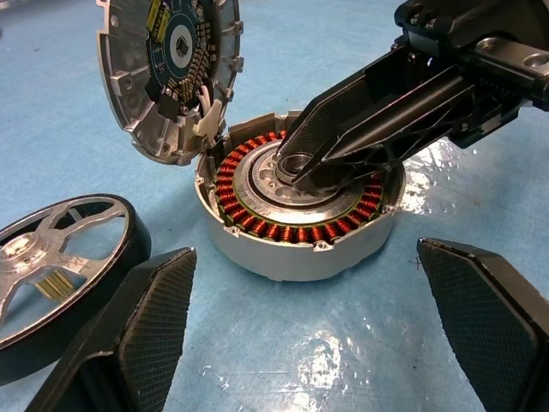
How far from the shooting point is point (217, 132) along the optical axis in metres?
0.165

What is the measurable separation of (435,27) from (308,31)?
0.880 ft

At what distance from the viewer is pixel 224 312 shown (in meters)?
0.138

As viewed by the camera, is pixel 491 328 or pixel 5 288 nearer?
pixel 491 328

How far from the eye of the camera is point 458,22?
0.363 ft

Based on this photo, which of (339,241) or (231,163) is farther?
(231,163)

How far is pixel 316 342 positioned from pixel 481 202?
0.122 metres

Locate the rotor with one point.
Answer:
(60,274)

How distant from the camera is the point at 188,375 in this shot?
12.0cm

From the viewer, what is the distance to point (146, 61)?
0.112m

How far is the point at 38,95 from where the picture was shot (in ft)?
0.861

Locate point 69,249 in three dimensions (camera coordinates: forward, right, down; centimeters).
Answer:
(16.0, -9.9, 1.9)

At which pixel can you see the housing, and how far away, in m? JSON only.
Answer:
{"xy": [300, 215], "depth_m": 0.138}

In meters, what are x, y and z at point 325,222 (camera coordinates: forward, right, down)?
(0.136, 0.020, 0.005)

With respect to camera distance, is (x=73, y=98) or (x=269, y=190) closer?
(x=269, y=190)

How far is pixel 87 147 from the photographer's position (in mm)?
216

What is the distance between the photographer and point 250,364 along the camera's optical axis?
0.124m

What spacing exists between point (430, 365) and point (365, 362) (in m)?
0.023

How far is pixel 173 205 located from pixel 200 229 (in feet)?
0.077
